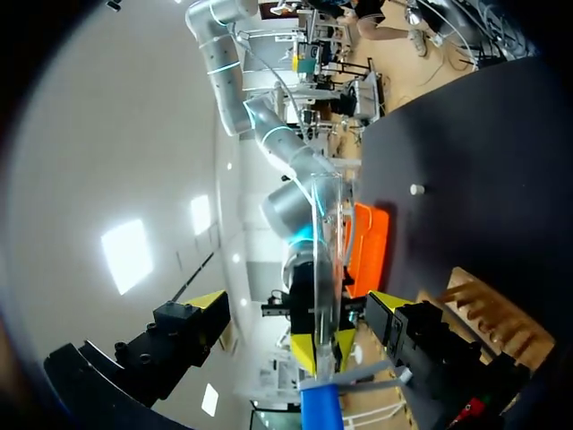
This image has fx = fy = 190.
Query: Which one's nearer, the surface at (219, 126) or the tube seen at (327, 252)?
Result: tube seen at (327, 252)
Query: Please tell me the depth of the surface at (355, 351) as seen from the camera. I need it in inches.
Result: 98.0
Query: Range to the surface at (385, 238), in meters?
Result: 0.517
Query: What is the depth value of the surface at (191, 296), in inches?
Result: 97.6
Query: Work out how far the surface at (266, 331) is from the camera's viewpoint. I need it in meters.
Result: 4.989
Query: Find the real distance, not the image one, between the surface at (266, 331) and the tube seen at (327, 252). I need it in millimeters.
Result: 5894
